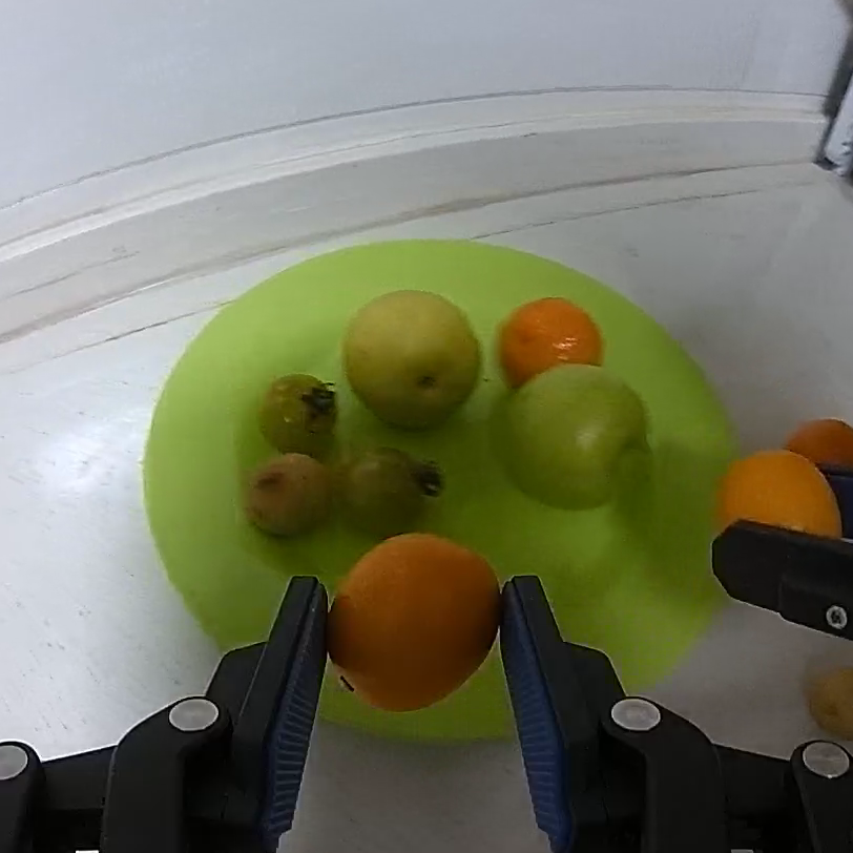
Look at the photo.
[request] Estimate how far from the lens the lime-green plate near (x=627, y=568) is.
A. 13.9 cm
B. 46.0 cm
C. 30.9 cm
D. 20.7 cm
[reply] D
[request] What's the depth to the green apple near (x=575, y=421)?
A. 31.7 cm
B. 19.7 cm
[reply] B
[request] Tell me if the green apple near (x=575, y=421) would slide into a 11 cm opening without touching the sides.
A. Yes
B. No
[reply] A
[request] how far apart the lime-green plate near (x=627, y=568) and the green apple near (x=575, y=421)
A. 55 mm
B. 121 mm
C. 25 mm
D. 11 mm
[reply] A
